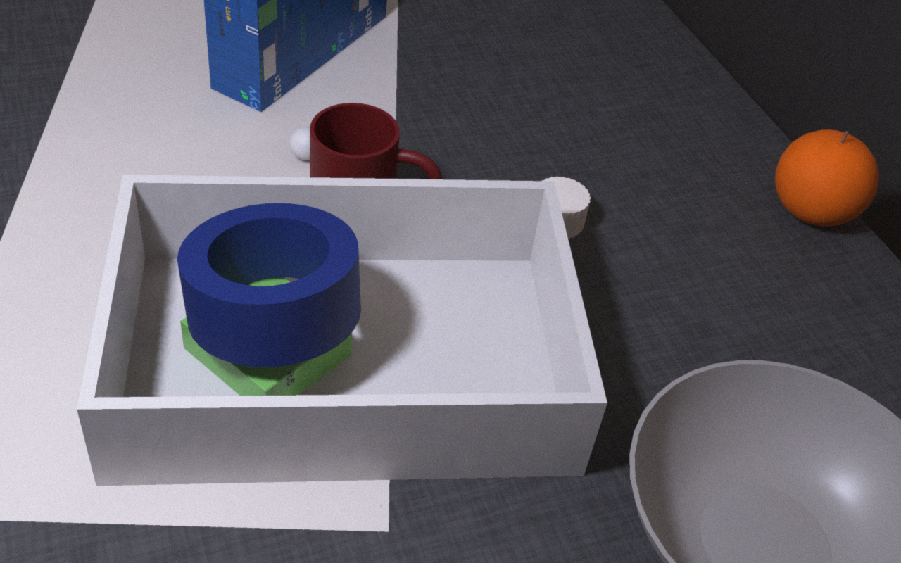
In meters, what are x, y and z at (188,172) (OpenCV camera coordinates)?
(-0.209, -0.087, 0.844)

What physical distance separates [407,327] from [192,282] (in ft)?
0.553

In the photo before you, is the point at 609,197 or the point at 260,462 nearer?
the point at 260,462

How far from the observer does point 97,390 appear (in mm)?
599

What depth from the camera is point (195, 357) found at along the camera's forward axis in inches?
27.86

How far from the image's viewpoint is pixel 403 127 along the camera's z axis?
911 millimetres

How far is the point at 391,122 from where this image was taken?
2.583 feet

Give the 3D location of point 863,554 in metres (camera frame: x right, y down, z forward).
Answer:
(0.250, 0.166, 0.643)

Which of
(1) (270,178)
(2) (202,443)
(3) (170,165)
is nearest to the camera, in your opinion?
(2) (202,443)

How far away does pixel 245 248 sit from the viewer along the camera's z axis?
0.703 metres

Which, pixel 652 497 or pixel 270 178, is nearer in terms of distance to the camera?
pixel 652 497

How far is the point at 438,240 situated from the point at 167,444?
0.852ft

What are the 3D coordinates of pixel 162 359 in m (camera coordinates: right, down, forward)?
(-0.191, 0.052, 0.706)

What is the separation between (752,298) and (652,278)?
7.6cm

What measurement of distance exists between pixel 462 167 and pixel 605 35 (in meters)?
0.263

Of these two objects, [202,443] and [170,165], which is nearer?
[202,443]

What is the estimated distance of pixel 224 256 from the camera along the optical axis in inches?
27.24

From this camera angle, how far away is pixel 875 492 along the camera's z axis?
0.659 metres

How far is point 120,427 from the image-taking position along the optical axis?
1.965 ft

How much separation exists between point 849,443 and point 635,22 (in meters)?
0.540

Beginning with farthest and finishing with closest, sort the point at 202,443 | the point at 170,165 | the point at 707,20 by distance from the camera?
the point at 707,20 > the point at 170,165 > the point at 202,443

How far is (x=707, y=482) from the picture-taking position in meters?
0.674

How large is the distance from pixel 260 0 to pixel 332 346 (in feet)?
1.056
